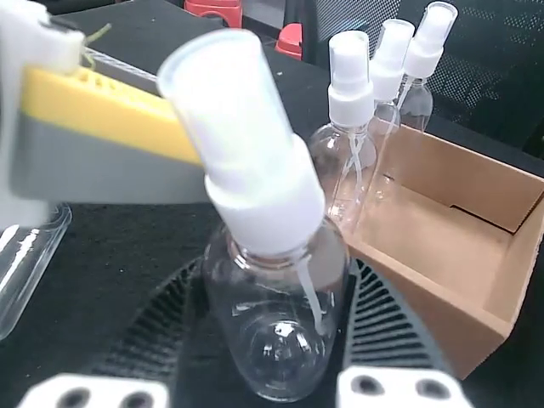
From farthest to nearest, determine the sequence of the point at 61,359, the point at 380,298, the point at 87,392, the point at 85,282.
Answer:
the point at 85,282 → the point at 61,359 → the point at 380,298 → the point at 87,392

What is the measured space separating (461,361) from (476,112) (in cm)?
49.0

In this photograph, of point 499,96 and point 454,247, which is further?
point 499,96

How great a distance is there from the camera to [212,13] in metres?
1.510

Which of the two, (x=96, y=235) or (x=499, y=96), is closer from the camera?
(x=96, y=235)

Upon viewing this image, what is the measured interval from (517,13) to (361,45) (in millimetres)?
453

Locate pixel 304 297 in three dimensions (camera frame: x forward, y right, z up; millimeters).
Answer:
(107, 11, -27)

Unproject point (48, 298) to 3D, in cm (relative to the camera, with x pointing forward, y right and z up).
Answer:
(22.6, -12.7, -5.8)

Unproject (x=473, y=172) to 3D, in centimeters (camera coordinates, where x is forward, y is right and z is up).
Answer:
(28.1, 15.0, 2.0)

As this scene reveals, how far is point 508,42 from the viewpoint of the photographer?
51.3 cm

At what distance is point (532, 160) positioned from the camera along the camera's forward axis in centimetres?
36.6

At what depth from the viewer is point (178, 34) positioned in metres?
0.527

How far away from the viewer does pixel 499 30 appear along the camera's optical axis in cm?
51.0

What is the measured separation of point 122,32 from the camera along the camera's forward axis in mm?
519

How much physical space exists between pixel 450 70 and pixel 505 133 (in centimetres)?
12.6

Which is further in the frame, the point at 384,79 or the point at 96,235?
the point at 96,235

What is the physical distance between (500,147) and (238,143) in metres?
0.388

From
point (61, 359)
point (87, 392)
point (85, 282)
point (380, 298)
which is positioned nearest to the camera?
point (87, 392)

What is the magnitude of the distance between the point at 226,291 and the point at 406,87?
8.05 inches

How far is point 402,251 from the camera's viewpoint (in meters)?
0.268

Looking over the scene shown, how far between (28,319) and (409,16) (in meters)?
0.584

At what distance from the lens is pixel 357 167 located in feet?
0.686

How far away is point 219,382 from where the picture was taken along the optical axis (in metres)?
0.198
